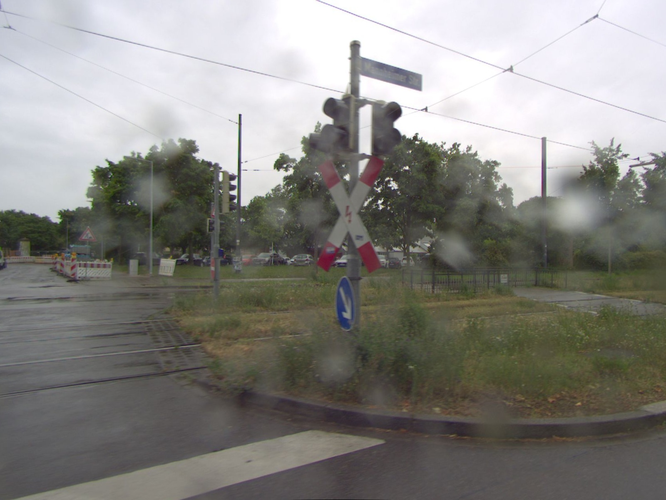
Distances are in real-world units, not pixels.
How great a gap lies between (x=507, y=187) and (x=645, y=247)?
80.7ft

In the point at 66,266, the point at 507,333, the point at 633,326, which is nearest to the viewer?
the point at 507,333

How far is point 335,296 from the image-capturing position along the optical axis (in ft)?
43.5

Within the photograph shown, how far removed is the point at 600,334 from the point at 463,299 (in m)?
5.86

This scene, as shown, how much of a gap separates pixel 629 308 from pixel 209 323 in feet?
26.8

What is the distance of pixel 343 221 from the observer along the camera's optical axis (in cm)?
458

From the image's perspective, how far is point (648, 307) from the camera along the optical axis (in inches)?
297

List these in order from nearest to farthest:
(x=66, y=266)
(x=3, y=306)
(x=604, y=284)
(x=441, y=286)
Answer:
(x=3, y=306)
(x=441, y=286)
(x=604, y=284)
(x=66, y=266)

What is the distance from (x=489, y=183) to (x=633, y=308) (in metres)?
23.3

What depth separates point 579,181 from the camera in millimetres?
22134

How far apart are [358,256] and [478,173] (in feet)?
97.8

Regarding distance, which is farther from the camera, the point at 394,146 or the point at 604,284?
the point at 604,284

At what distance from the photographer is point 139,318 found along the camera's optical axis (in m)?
8.92

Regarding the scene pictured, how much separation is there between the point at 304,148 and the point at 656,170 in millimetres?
28036

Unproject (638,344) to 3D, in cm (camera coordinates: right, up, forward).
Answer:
(436, -129, 573)

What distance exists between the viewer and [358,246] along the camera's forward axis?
4.48 m

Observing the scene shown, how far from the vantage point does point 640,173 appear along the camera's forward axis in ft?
80.3

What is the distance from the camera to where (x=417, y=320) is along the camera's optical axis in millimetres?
5085

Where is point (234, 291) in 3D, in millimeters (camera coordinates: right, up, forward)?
(-2913, -1196, 12232)

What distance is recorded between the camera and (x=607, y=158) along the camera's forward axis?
21.7 m

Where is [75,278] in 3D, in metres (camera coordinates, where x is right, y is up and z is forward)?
(-13.87, -1.48, 22.41)

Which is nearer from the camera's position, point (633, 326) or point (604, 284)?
point (633, 326)
